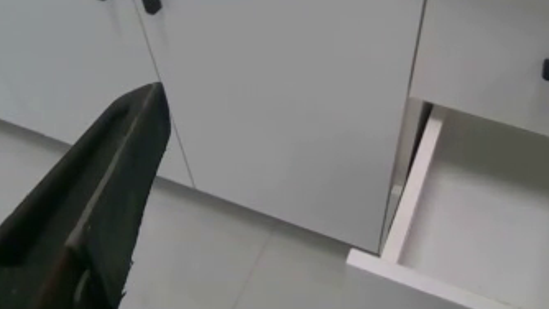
**Which of point (442, 181) and point (337, 36) is at the front, depth-wise?**
Point (337, 36)

**Am I right that point (76, 120) is closer to the camera than point (209, 81), or not? (Y/N)**
N

**Less than 120cm from the camera: is that where point (59, 27) is? (Y/N)**
Y

**distance point (337, 36) and point (442, 181)
No need to be exact.**
30cm

**Distance of point (193, 217) from the lens? No need to be exact.**
121cm

**In the actual world, point (209, 81) is how far from point (76, 120)? No need to be exact.**
41cm

**So how far is point (485, 129) from point (59, 27)? No need to be exact.**
70cm

**the depth at point (485, 129)? No need to be exact.**
85cm

